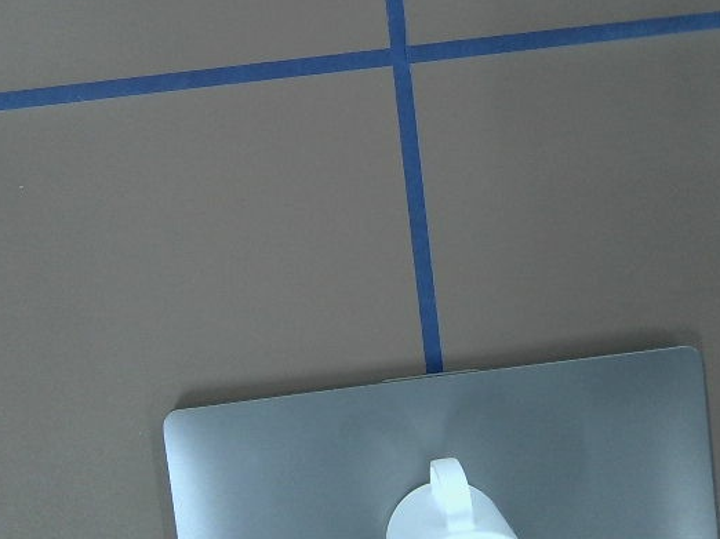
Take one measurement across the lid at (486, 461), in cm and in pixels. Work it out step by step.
Actual span ≈ 30.6 cm
Opposite edges: (171, 490), (710, 441)
Apparent span = √((710 − 171)² + (490 − 441)²) = 541 px
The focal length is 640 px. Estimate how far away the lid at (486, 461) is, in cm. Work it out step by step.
Distance from the camera = focal length × actual span / apparent span = 640 × 30.6 / 541 = 36.2 cm
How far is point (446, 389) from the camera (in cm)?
36.1
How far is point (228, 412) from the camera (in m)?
0.362
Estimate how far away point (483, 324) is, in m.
0.370
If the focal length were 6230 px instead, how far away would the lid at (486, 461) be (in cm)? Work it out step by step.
Distance from the camera = focal length × actual span / apparent span = 6230 × 30.6 / 541 = 352.4 cm
